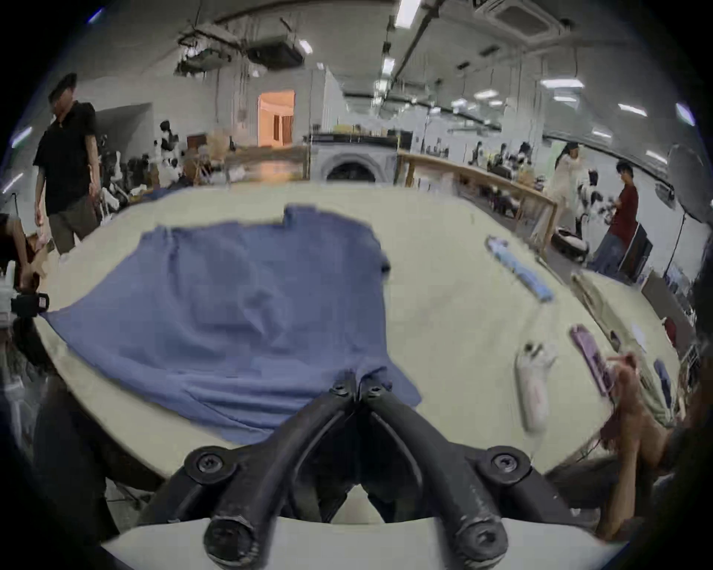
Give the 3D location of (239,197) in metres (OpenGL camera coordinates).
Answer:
(-0.453, 0.339, -0.695)

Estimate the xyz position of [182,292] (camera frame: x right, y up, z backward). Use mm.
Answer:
(-213, -9, -202)

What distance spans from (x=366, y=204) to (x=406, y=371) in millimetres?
580

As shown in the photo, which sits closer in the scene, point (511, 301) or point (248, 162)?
point (511, 301)

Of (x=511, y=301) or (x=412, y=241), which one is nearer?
(x=511, y=301)

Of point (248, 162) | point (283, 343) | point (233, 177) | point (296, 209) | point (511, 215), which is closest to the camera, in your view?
point (283, 343)

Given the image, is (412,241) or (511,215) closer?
(412,241)

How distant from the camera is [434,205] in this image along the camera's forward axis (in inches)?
30.06

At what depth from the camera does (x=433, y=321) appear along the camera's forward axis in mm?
275

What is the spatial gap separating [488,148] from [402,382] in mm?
7380

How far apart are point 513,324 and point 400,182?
1371mm

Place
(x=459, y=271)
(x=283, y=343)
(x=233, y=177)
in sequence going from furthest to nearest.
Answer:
(x=233, y=177) > (x=459, y=271) > (x=283, y=343)

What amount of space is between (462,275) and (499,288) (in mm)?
84

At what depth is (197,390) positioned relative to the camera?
0.406 feet

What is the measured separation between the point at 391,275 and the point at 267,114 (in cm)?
696.4

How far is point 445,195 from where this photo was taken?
95.7cm

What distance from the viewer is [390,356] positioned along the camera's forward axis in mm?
227

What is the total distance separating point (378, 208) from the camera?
0.64 m

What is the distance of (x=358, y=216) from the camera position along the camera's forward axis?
1.855 ft

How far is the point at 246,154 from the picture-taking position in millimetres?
1269

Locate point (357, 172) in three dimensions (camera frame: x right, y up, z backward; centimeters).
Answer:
(0.9, 78.8, -133.6)

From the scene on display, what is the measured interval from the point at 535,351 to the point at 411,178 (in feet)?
4.74

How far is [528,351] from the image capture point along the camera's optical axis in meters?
0.21
